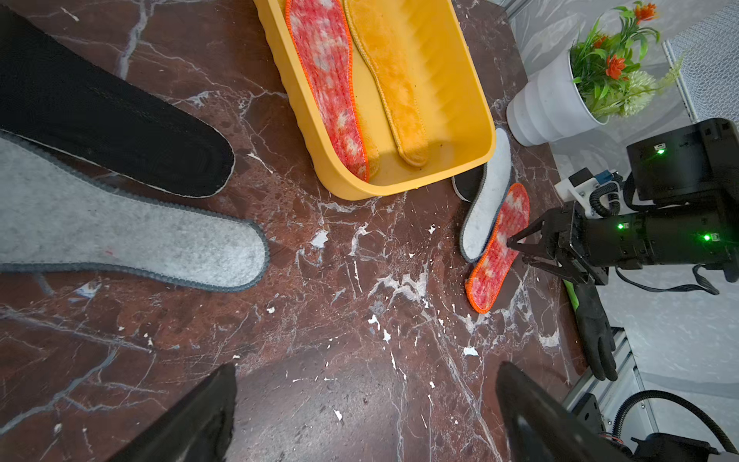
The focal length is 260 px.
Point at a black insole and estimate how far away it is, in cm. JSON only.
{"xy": [67, 104], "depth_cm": 18.6}
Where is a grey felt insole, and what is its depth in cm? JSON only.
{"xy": [73, 225], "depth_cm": 17.7}
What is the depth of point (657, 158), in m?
0.250
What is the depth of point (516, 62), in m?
0.561
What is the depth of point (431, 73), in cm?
37.2
